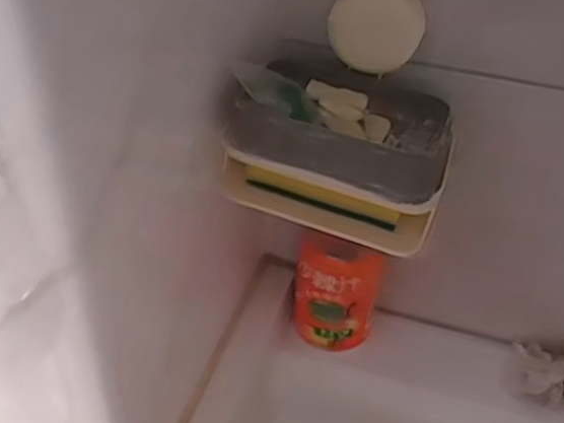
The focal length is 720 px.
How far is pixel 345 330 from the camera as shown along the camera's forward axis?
1.762 ft

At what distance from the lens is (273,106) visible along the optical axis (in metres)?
0.40

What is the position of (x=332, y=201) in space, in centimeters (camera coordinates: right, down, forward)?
(3.0, -0.6, 42.7)

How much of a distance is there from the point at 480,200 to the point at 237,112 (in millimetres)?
190

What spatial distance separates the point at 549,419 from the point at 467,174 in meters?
0.18

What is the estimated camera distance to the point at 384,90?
0.44 meters

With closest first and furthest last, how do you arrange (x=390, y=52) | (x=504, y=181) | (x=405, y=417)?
(x=390, y=52) < (x=504, y=181) < (x=405, y=417)

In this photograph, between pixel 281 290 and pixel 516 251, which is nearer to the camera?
pixel 516 251

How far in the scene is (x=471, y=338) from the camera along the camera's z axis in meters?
0.57

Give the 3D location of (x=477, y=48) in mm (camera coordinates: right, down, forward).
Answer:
(117, -98, 433)

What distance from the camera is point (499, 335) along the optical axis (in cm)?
56.2

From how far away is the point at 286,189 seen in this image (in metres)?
0.43

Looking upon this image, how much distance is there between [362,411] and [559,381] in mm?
138

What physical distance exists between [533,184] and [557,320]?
0.12 meters

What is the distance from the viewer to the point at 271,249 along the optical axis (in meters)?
0.60

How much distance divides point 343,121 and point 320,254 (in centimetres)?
10.4

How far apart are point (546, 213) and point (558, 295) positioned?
75 mm

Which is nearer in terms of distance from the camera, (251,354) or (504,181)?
(504,181)

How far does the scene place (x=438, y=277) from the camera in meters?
0.55

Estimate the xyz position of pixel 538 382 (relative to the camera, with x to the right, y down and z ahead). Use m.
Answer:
(0.178, 0.119, 0.513)

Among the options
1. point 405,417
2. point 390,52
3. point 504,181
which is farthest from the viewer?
point 405,417

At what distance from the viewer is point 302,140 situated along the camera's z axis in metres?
0.39

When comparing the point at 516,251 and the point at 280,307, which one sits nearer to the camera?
the point at 516,251
